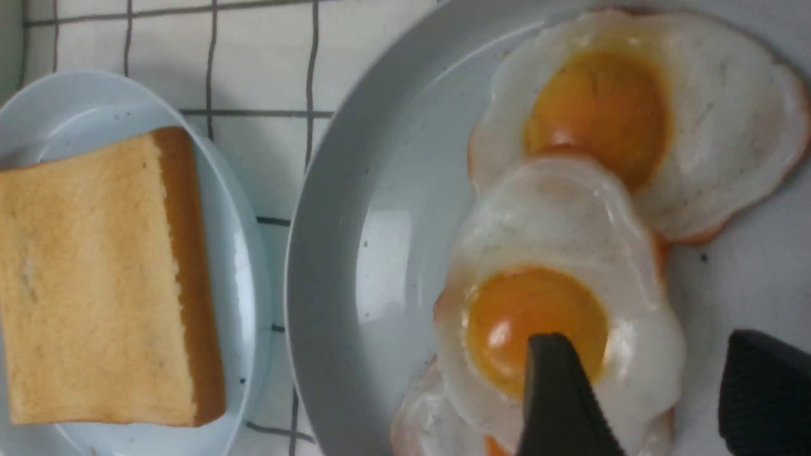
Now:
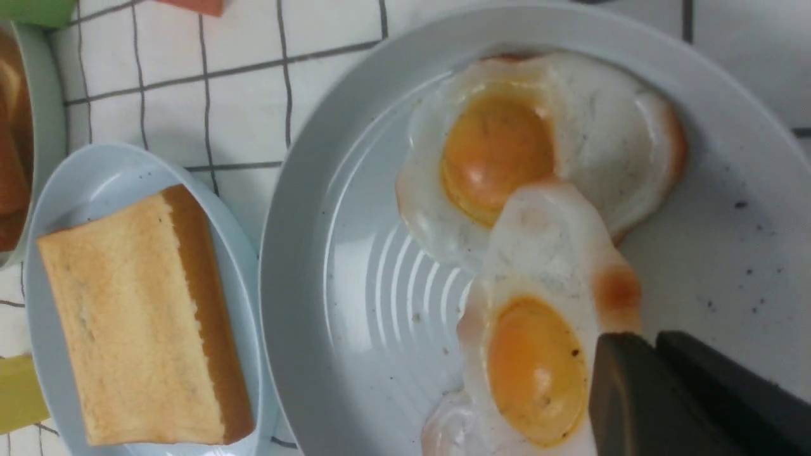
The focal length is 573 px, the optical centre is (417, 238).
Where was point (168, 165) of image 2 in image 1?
[165, 102]
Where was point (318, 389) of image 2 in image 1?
[321, 369]
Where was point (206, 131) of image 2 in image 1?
[208, 70]
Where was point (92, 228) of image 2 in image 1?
[52, 169]
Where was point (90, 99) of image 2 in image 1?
[59, 21]
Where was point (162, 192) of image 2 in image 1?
[152, 133]
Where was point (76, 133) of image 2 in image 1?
[36, 59]
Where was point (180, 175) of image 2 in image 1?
[177, 115]
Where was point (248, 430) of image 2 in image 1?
[220, 411]
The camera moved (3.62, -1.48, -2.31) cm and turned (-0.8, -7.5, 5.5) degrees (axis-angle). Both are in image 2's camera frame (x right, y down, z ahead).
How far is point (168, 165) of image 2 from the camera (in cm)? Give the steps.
Match in image 1: (165, 102)
Lens distortion: small
Corrected for the turn = (165, 102) rotated by (0.8, 7.5, -5.5) degrees = (238, 120)
Shift in x = 238 - 168 = 70 px
Pixels from centre = 238 - 417 = -179 px
Depth = (focal length * move right - pixels from centre * move ahead) / shift = (573 * 3.62 - (-179) * (-2.31)) / 70 = (2074.26 - 413.49) / 70 = 1660.77 / 70 = 23.7 cm
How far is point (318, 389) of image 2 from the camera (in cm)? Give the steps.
Match in image 1: (321, 369)
Lens distortion: small
Corrected for the turn = (321, 369) rotated by (0.8, 7.5, -5.5) degrees = (409, 364)
Shift in x = 409 - 318 = 91 px
Pixels from centre = 409 - 417 = -8 px
Depth = (focal length * move right - pixels from centre * move ahead) / shift = (573 * 3.62 - (-8) * (-2.31)) / 91 = (2074.26 - 18.48) / 91 = 2055.78 / 91 = 22.6 cm
